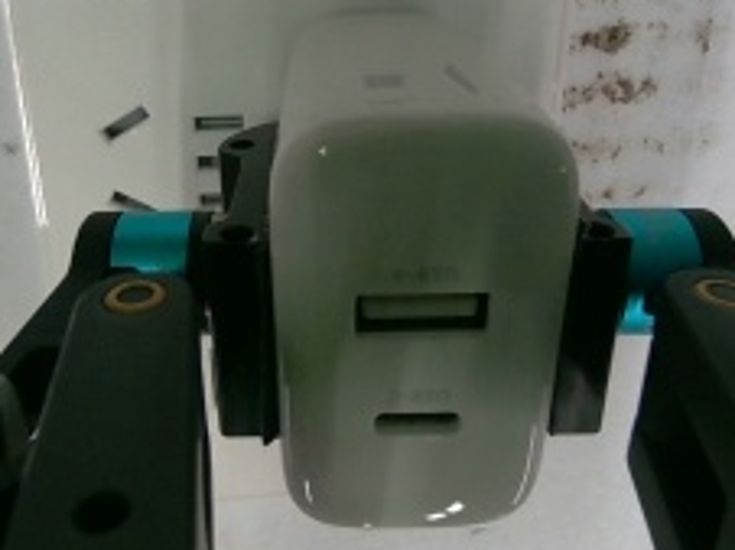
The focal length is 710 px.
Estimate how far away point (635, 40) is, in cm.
14.2
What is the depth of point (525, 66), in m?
0.112
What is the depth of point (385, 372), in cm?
7.6
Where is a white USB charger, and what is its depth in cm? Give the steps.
Position in the image: (421, 333)
Edge pixels: (271, 271), (570, 271)
Size in the image = 570 - 271 = 299 px
True size ≈ 3.1 cm
Distance = focal length * true size / size in the image = 710 * 3.1 / 299 = 7.4 cm
